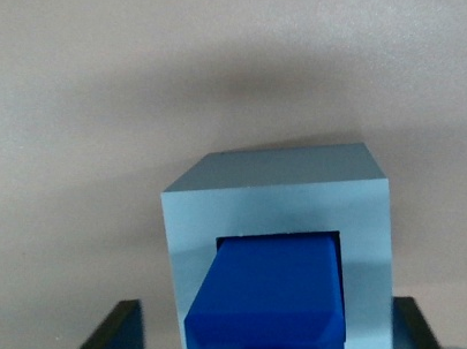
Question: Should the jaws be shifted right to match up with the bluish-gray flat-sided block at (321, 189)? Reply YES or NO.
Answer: YES.

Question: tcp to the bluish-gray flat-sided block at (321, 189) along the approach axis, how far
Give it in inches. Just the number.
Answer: 0.9

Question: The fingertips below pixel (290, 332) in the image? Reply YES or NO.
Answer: NO.

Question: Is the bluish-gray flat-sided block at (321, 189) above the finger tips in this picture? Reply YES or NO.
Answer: YES.

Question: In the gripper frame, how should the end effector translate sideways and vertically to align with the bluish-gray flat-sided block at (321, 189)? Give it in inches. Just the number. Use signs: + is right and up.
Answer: 0.7, 1.3

